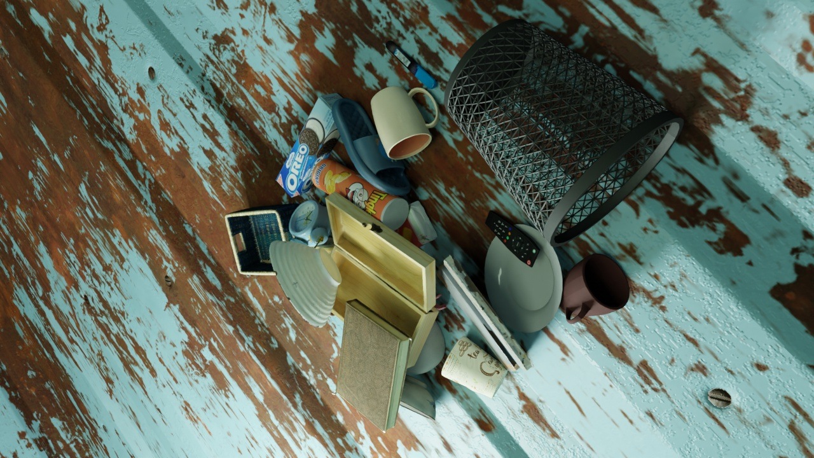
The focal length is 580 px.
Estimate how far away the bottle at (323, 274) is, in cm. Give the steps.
Opposite edges: (321, 246), (325, 321)
Real size across the line of sight ≈ 15.7 cm
Apparent size = sqrt((325 - 321)^2 + (321 - 246)^2) = 75 px
Distance = focal length * real size / apparent size = 580 * 15.7 / 75 = 121.4 cm
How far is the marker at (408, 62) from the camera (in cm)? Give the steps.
Opposite edges: (387, 41), (435, 87)
Real size across the line of sight ≈ 11.2 cm
Apparent size = sqrt((435 - 387)^2 + (87 - 41)^2) = 66 px
Distance = focal length * real size / apparent size = 580 * 11.2 / 66 = 98.4 cm
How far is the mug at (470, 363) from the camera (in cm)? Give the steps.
Opposite edges: (449, 353), (501, 383)
Real size across the line of sight ≈ 10.9 cm
Apparent size = sqrt((501 - 449)^2 + (383 - 353)^2) = 60 px
Distance = focal length * real size / apparent size = 580 * 10.9 / 60 = 105.4 cm
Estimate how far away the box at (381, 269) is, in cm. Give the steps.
Opposite edges: (330, 194), (409, 367)
Real size across the line of sight ≈ 34.7 cm
Apparent size = sqrt((409 - 330)^2 + (367 - 194)^2) = 190 px
Distance = focal length * real size / apparent size = 580 * 34.7 / 190 = 105.9 cm
